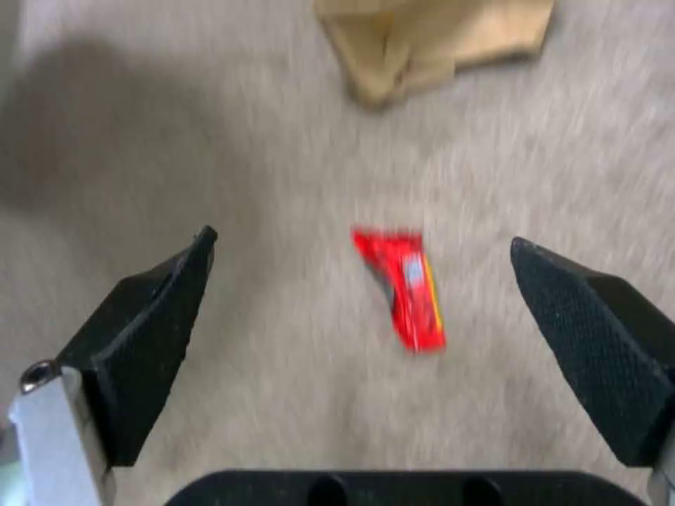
Which is closer to where the photo was taken from, the surface at (460, 346) or the surface at (223, 200)? the surface at (460, 346)
is the camera less than 5.9 in away from the tiny red scrap at (404, 288) no
Which is the more faraway one, the surface at (375, 448) or the surface at (446, 242)? the surface at (446, 242)
